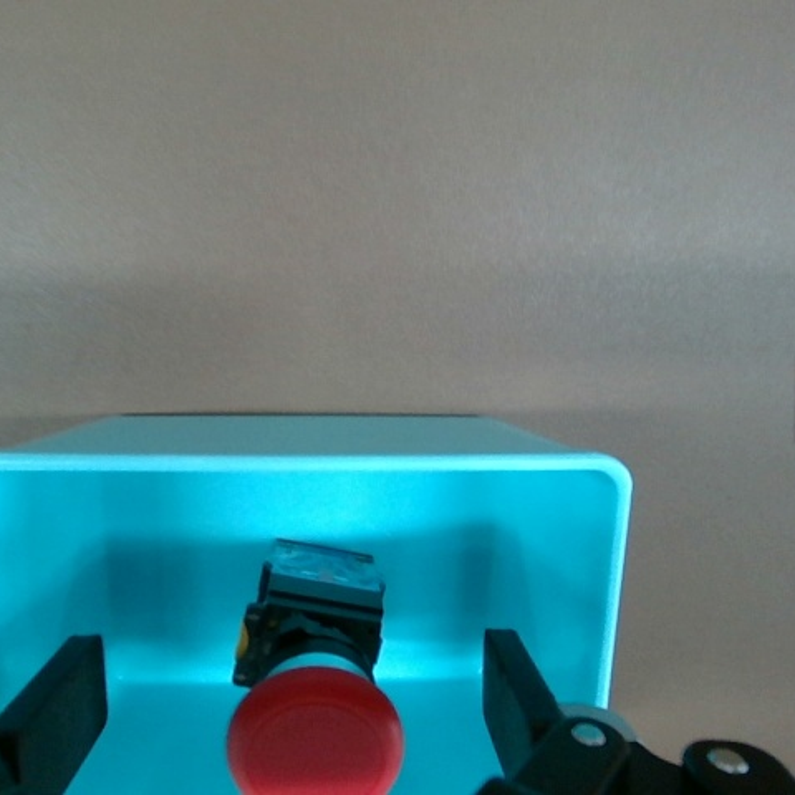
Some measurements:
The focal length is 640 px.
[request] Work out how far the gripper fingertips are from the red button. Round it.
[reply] The distance separating the red button from the fingertips is 3 centimeters.
